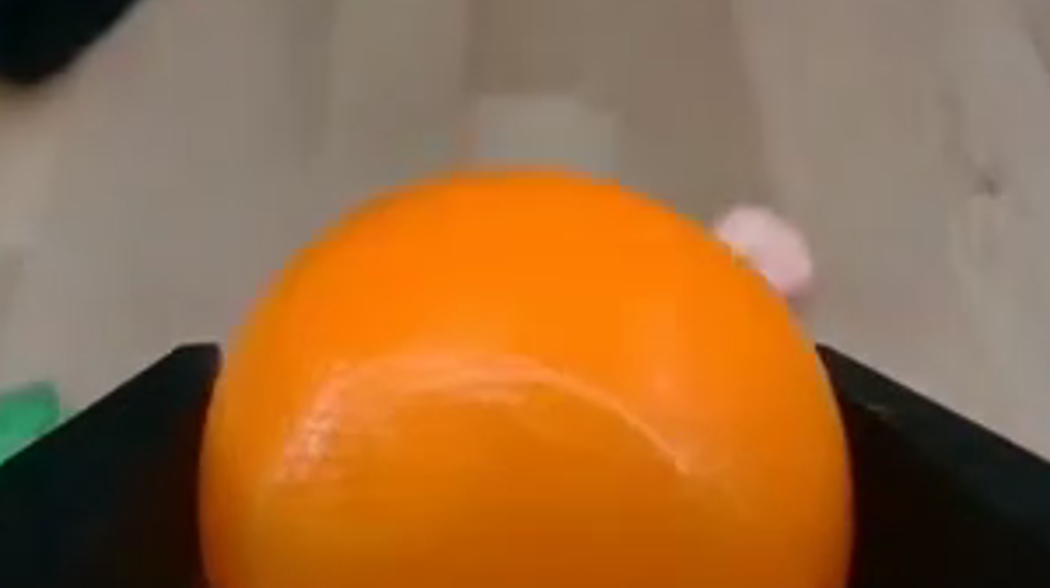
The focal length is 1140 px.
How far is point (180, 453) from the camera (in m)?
0.09
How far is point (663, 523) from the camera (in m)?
0.07
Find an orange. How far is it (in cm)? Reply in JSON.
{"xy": [530, 516], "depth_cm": 7.5}
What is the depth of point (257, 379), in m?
0.08
